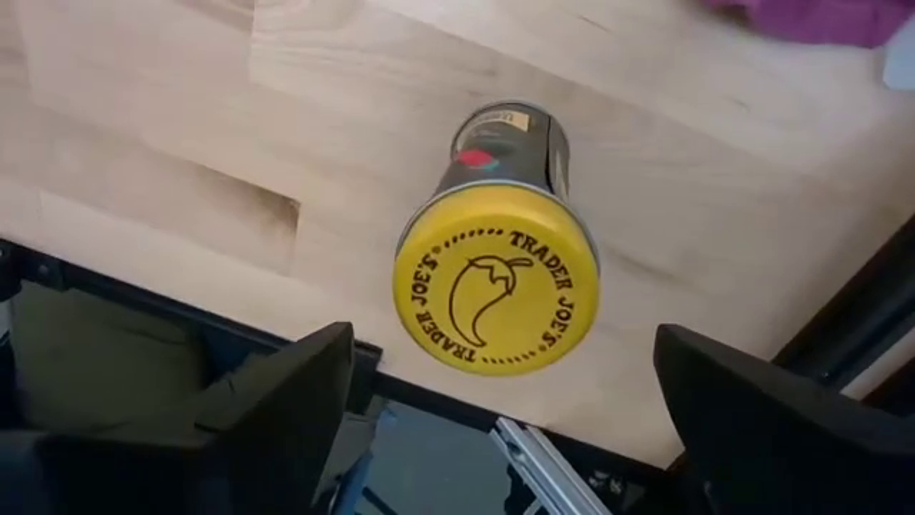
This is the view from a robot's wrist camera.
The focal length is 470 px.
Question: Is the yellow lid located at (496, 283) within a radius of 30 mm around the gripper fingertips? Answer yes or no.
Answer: yes

